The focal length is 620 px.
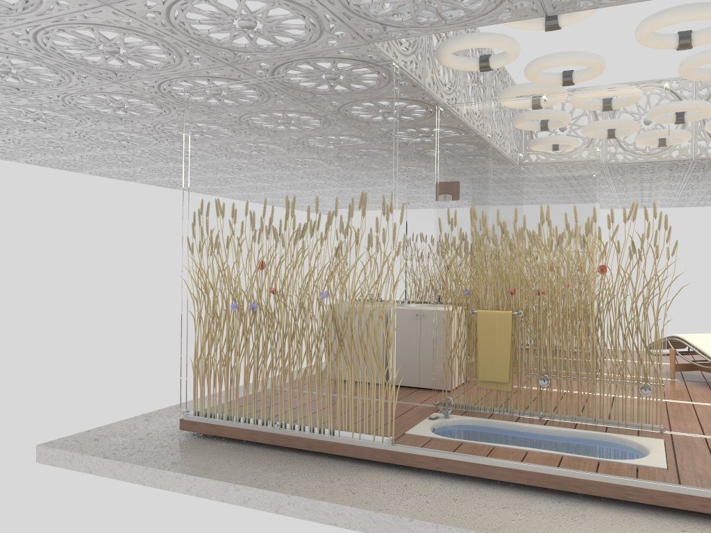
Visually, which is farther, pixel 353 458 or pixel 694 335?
pixel 694 335

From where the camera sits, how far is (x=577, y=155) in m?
4.83

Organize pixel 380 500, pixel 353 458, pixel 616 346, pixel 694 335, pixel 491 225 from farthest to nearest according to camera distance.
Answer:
pixel 694 335 → pixel 491 225 → pixel 616 346 → pixel 353 458 → pixel 380 500

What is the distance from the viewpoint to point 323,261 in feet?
14.3

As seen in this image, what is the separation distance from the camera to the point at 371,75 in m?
4.22

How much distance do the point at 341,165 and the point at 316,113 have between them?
439mm

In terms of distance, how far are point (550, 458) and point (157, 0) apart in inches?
147

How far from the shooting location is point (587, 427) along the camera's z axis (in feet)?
15.5

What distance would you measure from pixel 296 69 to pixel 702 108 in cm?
474

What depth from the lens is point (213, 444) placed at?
15.4 feet

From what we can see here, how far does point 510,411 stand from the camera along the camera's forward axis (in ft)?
16.5

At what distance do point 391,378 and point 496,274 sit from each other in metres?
1.45

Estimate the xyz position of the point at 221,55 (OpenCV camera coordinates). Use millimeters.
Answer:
(-1014, -1595, 4646)

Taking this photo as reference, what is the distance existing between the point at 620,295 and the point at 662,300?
0.29 metres

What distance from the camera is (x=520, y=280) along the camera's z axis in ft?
16.4

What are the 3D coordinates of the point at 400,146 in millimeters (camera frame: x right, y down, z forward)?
(494, -1330, 6798)

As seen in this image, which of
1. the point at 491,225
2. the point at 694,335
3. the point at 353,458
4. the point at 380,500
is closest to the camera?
the point at 380,500

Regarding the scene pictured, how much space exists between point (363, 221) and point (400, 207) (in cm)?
260

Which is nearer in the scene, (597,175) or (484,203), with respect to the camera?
(597,175)

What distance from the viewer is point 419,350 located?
6098 millimetres

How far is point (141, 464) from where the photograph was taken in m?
4.22

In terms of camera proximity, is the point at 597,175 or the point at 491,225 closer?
the point at 597,175

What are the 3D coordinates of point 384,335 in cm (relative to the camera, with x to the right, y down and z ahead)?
(20, 47, 417)
